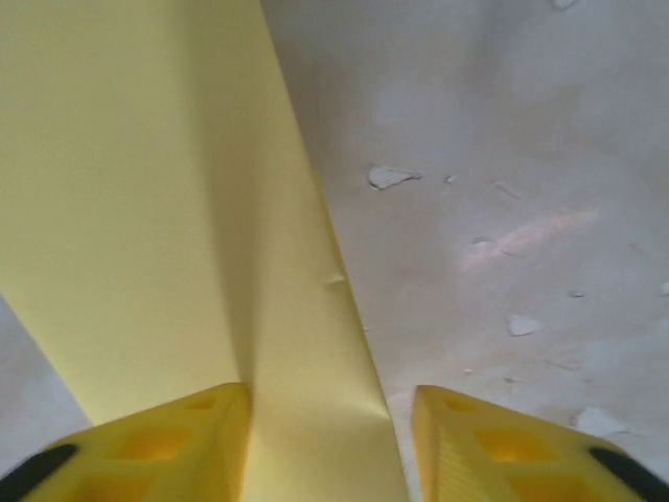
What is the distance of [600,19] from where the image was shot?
0.08 metres

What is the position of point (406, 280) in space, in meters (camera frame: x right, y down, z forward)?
(0.020, 0.007, 0.106)

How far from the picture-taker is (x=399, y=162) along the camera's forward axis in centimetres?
9.5

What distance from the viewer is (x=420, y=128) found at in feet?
0.30

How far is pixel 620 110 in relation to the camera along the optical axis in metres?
0.09

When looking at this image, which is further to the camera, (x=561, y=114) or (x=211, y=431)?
(x=561, y=114)

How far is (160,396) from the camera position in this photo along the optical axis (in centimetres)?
11.4

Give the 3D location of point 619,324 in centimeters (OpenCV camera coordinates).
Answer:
(7.8, 1.9, 10.9)

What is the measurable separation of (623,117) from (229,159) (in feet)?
0.29

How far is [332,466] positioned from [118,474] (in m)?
0.06

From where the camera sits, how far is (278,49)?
88 millimetres

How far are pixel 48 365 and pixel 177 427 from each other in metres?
0.07

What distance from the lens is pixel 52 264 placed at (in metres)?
0.10

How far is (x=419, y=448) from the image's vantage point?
0.293 feet

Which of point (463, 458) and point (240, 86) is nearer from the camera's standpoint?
point (463, 458)

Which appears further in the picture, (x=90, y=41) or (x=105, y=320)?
(x=105, y=320)

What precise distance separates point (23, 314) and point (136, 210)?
0.05m

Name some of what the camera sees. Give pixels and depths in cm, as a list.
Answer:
- yellow paper (146, 209): 9.6 cm
